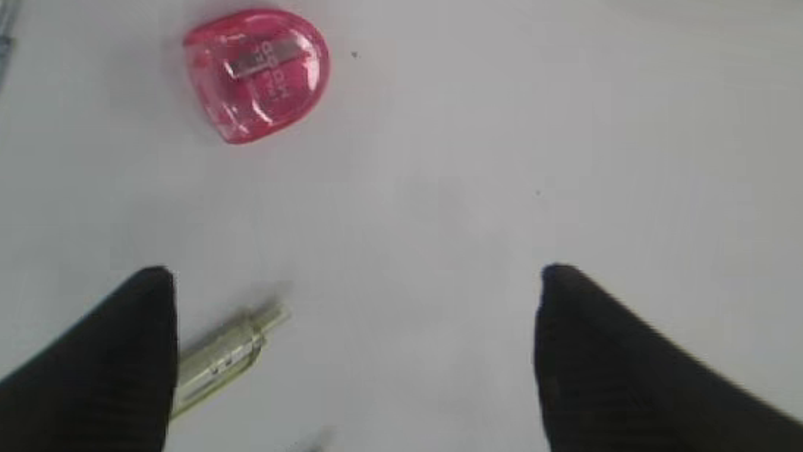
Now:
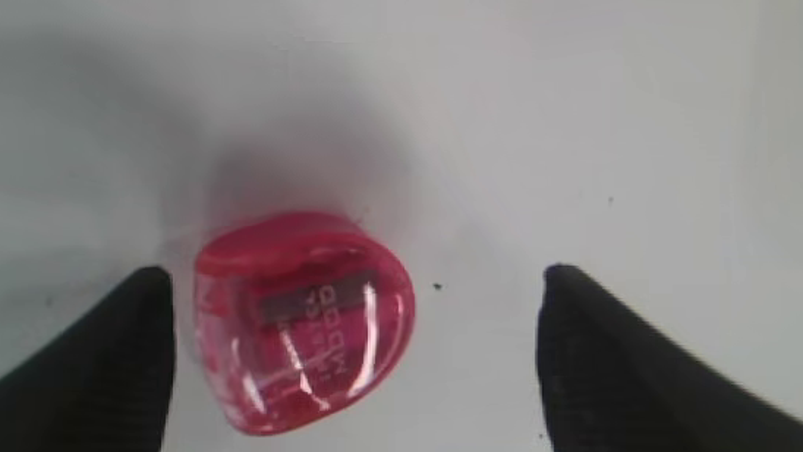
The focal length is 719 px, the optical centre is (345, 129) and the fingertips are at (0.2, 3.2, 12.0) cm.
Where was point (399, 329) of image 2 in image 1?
[319, 72]
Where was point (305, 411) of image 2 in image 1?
[263, 127]
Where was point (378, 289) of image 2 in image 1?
[302, 47]
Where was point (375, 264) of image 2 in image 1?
[299, 31]
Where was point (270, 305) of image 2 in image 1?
[235, 59]
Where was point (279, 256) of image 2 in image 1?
[235, 29]
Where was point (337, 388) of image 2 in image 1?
[282, 112]
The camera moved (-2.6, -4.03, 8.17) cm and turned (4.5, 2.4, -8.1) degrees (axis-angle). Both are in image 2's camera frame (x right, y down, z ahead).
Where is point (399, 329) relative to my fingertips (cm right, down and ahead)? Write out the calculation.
In image 1: (319, 72)
Lens distortion: small
Corrected for the turn = (319, 72) rotated by (-4.5, -2.4, 8.1) degrees = (293, 123)
Parallax in y = 123 - 329 = -206 px
Pixels from centre = 123 - 129 = -6 px
Depth = (focal length · move down - pixels from centre · move ahead) / parallax = (719 · (-4.03) - (-6) · 8.17) / (-206) = (-2897.57 - (-49.02)) / (-206) = -2848.55 / (-206) = 13.8 cm
Right of the camera = (x - centre x) · depth / focal length = (399 - 345) · 13.8 / 719 = 1.0 cm
Down from the camera = (y - centre y) · depth / focal length = (329 - 129) · 13.8 / 719 = 3.8 cm
From the fingertips = (right, down, depth) - fingertips = (1.0, 3.8, 13.8) - (0.2, 3.2, 12.0) = (0.8, 0.6, 1.8) cm
Between the fingers? maybe
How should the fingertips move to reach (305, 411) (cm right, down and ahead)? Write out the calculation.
In image 1: (263, 127)
Lens distortion: small
Corrected for the turn = (263, 127) rotated by (-4.5, -2.4, 8.1) degrees = (229, 170)
Parallax in y = 170 - 411 = -241 px
Pixels from centre = 170 - 129 = 41 px
Depth = (focal length · move down - pixels from centre · move ahead) / parallax = (719 · (-4.03) - 41 · 8.17) / (-241) = (-2897.57 - 334.97) / (-241) = -3232.54 / (-241) = 13.4 cm
Right of the camera = (x - centre x) · depth / focal length = (305 - 345) · 13.4 / 719 = -0.7 cm
Down from the camera = (y - centre y) · depth / focal length = (411 - 129) · 13.4 / 719 = 5.3 cm
From the fingertips = (right, down, depth) - fingertips = (-0.7, 5.3, 13.4) - (0.2, 3.2, 12.0) = (-0.9, 2.1, 1.4) cm
Between the fingers? no
